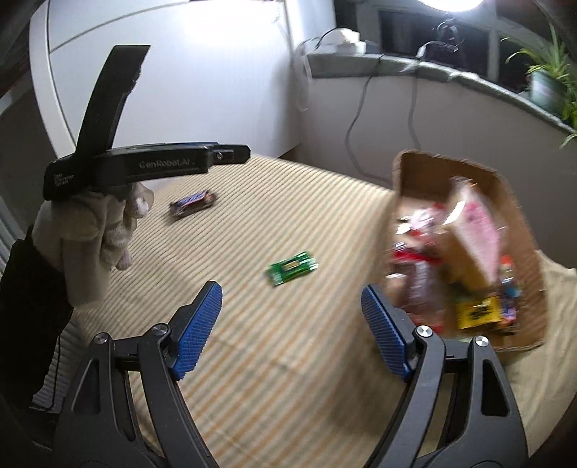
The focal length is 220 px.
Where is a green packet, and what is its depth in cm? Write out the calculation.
Location: (292, 268)
Edge pixels: (268, 277), (315, 259)
Apparent size = √((315 − 268)² + (277 − 259)²) = 50 px
True size ≈ 5.3 cm
Depth = focal length × true size ÷ apparent size = 220 × 5.3 ÷ 50 = 23.3 cm
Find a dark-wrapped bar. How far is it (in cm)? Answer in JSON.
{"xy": [193, 203], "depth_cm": 31.8}
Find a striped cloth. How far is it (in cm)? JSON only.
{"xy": [288, 360], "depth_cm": 16.1}
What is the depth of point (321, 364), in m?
0.156
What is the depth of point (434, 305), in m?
0.142
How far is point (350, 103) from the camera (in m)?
0.528
